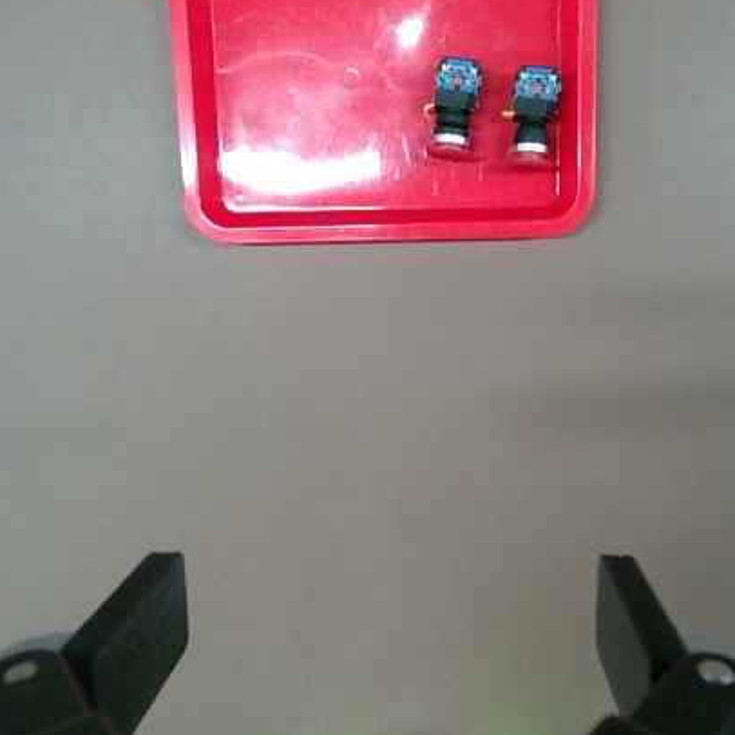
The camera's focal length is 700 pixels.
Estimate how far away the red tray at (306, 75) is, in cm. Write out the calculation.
True size ~ 33.6 cm
Edges: (174, 67), (596, 67)
Size in pixels = 596 - 174 = 422 px
Distance = focal length * true size / size in pixels = 700 * 33.6 / 422 = 55.7 cm
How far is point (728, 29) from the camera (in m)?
0.567
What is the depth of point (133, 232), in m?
0.607
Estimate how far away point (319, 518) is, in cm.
64.7
